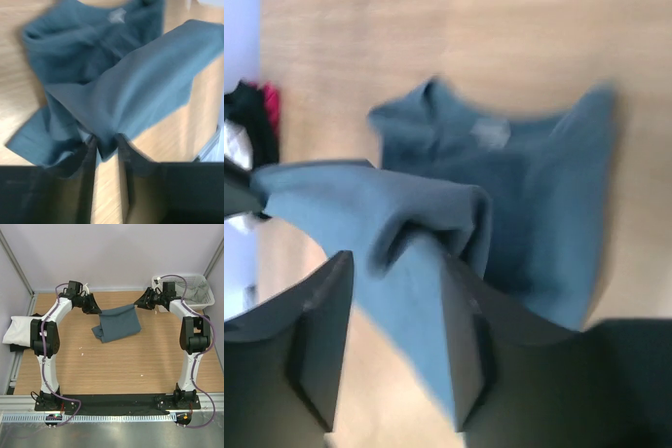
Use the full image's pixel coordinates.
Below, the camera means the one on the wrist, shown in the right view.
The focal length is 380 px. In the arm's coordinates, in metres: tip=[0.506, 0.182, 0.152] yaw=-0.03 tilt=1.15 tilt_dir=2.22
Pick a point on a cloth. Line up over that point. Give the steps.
Cloth: at (517, 194)
Going straight down, the gripper lands at: (564, 236)
Gap right in the image ≈ -0.034 m
Gap up in the image ≈ 0.023 m
Image right, in the arm's axes = (cos(yaw), sin(yaw)) = (cos(-0.03), sin(-0.03)) = (1.000, -0.030)
Image up, in the arm's axes = (-sin(yaw), cos(yaw)) = (0.030, 1.000)
Move = gap right × image right + gap up × image up = -0.034 × (1.000, -0.030) + 0.023 × (0.030, 1.000) = (-0.033, 0.024) m
New position = tip + move = (0.506, 0.182) + (-0.033, 0.024) = (0.473, 0.206) m
Distance to move = √((-0.033)² + 0.024²) = 0.041 m
Lined up already (within 0.02 m)? 0.041 ≥ 0.02, so no
